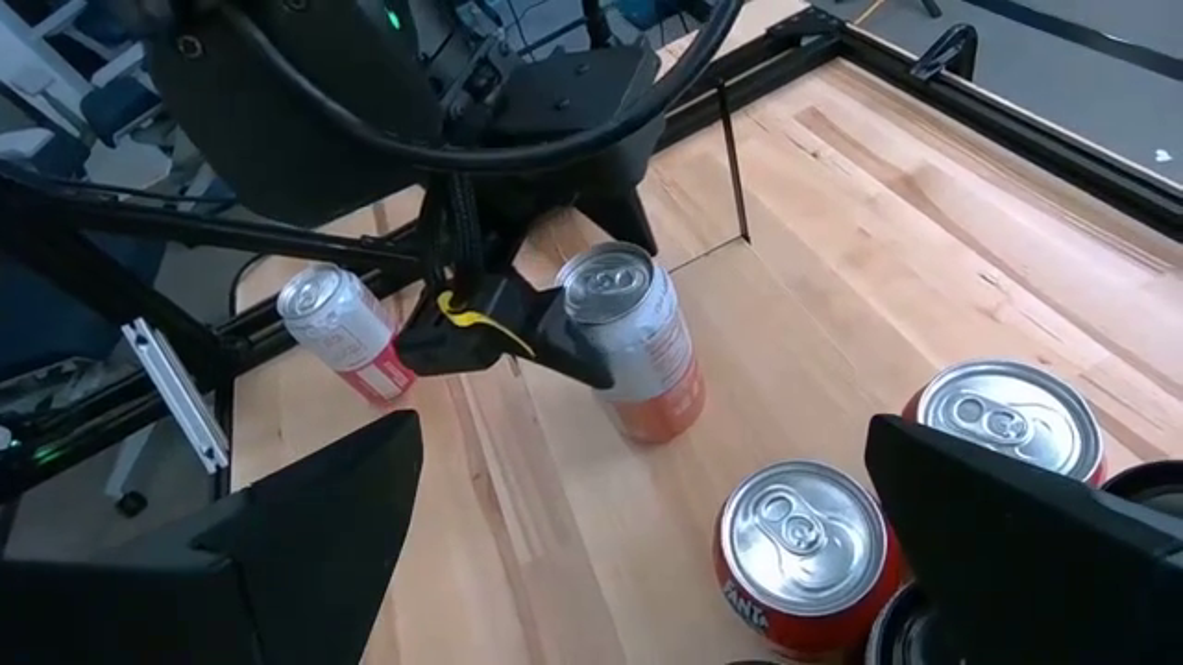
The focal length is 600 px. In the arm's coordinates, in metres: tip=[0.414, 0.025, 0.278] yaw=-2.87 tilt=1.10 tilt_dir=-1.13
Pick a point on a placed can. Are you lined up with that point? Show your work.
Placed can: at (618, 287)
Spot straight below the gripper: (756, 617)
Offset right in the image ≈ -0.041 m
Offset up in the image ≈ 0.157 m
Image right, in the arm's axes = (cos(yaw), sin(yaw)) = (cos(-2.87), sin(-2.87)) = (-0.963, -0.268)
Image up, in the arm's axes = (-sin(yaw), cos(yaw)) = (0.268, -0.963)
Move = offset right × image right + offset up × image up = -0.041 × (-0.963, -0.268) + 0.157 × (0.268, -0.963) = (0.082, -0.140) m
Target = tip + move = (0.414, 0.025) + (0.082, -0.140) = (0.496, -0.115) m
Distance to move = √(0.082² + (-0.140)²) = 0.162 m
Lined up (within 0.02 m)? 0.162 ≥ 0.02, so no
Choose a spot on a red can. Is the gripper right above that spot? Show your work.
Red can: at (995, 403)
Spot straight below the gripper: (756, 617)
Offset right in the image ≈ 0.095 m
Offset up in the image ≈ 0.062 m
Image right, in the arm's axes = (cos(yaw), sin(yaw)) = (cos(-2.87), sin(-2.87)) = (-0.963, -0.268)
Image up, in the arm's axes = (-sin(yaw), cos(yaw)) = (0.268, -0.963)
Move = offset right × image right + offset up × image up = 0.095 × (-0.963, -0.268) + 0.062 × (0.268, -0.963) = (-0.075, -0.085) m
Target = tip + move = (0.414, 0.025) + (-0.075, -0.085) = (0.339, -0.060) m
Distance to move = √((-0.075)² + (-0.085)²) = 0.113 m
Lined up (within 0.02 m)? 0.113 ≥ 0.02, so no
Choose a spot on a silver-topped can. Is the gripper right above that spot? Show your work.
Silver-topped can: at (339, 322)
Spot straight below the gripper: (756, 617)
Offset right in the image ≈ -0.279 m
Offset up in the image ≈ 0.244 m
Image right, in the arm's axes = (cos(yaw), sin(yaw)) = (cos(-2.87), sin(-2.87)) = (-0.963, -0.268)
Image up, in the arm's axes = (-sin(yaw), cos(yaw)) = (0.268, -0.963)
Move = offset right × image right + offset up × image up = -0.279 × (-0.963, -0.268) + 0.244 × (0.268, -0.963) = (0.334, -0.160) m
Target = tip + move = (0.414, 0.025) + (0.334, -0.160) = (0.748, -0.135) m
Distance to move = √(0.334² + (-0.160)²) = 0.370 m
Lined up (within 0.02 m)? 0.370 ≥ 0.02, so no
